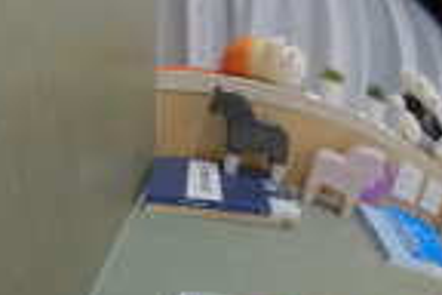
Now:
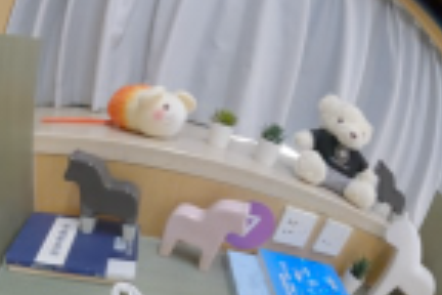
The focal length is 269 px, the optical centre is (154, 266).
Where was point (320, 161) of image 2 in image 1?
[415, 122]
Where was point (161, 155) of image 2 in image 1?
[297, 98]
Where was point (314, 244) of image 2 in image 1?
[421, 200]
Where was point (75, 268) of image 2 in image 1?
[236, 205]
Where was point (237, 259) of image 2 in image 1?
[368, 210]
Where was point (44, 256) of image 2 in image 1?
[195, 192]
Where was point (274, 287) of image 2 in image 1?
[404, 236]
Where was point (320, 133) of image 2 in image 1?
[407, 98]
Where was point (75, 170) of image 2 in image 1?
[220, 103]
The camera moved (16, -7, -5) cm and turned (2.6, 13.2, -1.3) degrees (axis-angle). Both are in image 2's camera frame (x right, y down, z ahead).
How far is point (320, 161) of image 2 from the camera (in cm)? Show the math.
Same point in image 1: (415, 122)
Lens distortion: too large to triangulate
Depth ≈ 47.8 cm
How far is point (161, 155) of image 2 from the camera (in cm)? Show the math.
Same point in image 1: (297, 98)
Lens distortion: too large to triangulate
Depth ≈ 46.8 cm
